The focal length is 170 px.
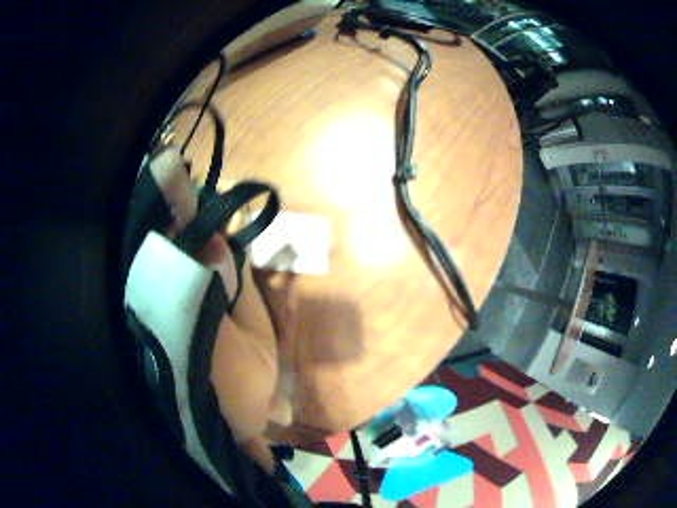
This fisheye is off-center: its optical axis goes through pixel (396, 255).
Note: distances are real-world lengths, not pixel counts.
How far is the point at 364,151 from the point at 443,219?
0.065 metres

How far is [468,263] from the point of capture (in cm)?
11.8

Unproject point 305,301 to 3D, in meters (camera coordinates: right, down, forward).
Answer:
(-0.052, 0.026, 0.089)

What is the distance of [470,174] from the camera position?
112 mm

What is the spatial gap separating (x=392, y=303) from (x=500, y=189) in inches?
4.95

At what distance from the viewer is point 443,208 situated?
10.8cm

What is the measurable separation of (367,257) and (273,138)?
9.4 centimetres

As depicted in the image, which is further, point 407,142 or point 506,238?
point 506,238

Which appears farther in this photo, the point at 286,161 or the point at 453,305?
the point at 453,305

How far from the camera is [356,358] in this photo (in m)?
0.100

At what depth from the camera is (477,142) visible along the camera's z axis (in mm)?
113

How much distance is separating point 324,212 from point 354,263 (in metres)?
0.032

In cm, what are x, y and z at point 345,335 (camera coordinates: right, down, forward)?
(-3.1, 4.9, 9.7)

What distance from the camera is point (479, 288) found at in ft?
0.407

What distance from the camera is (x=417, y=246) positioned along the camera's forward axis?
10.5 cm

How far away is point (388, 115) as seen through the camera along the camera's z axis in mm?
90

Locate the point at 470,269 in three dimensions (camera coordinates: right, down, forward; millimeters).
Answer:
(54, 10, 119)

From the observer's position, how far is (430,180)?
10.4 centimetres

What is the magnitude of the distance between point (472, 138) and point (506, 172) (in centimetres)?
4.5

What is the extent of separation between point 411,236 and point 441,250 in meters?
0.020
